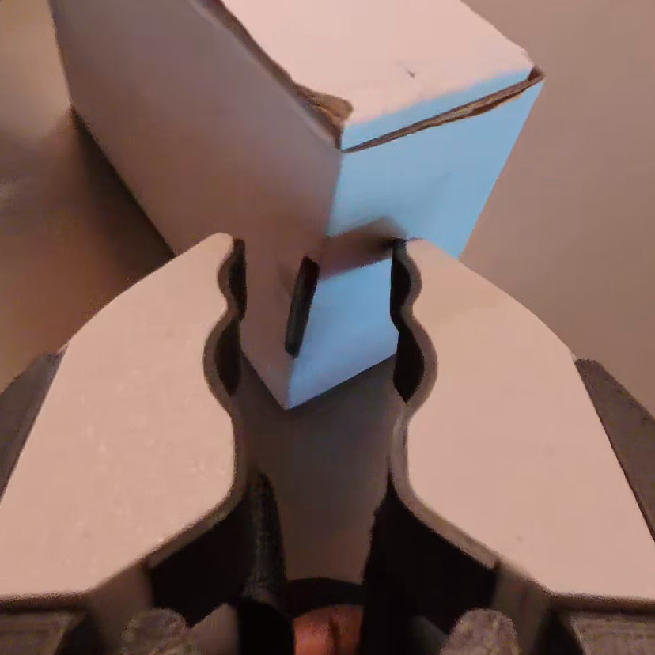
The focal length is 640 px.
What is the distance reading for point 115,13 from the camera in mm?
162

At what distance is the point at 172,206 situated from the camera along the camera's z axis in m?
0.192

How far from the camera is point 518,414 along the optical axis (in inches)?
3.36

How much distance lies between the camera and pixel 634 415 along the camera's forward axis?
86 mm

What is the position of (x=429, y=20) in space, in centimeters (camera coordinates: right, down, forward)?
(2.1, -6.3, 12.5)

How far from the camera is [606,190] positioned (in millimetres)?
271

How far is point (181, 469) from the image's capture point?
7.7 centimetres

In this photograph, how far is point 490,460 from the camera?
0.079 m

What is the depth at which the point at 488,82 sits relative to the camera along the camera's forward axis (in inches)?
4.74

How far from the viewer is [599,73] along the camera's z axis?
314mm
